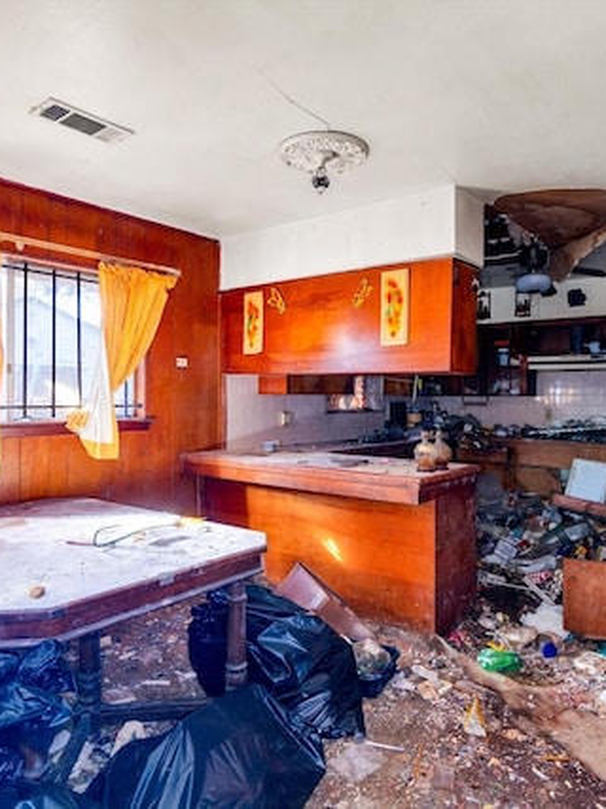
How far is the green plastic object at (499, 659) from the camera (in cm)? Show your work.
Edges: (477, 655), (523, 666)
True size ≈ 23.0 cm
Size in the image = √((523 − 477)² + (666 − 655)²) = 47 px
Focal length ≈ 580 px
Distance from the camera = focal length × true size ÷ size in the image = 580 × 23.0 ÷ 47 = 283.8 cm
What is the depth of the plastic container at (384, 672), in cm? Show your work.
Edges: (399, 650), (361, 693)
True size ≈ 25.3 cm
Size in the image = √((399 − 361)² + (693 − 650)²) = 57 px
Distance from the camera = focal length × true size ÷ size in the image = 580 × 25.3 ÷ 57 = 257.4 cm
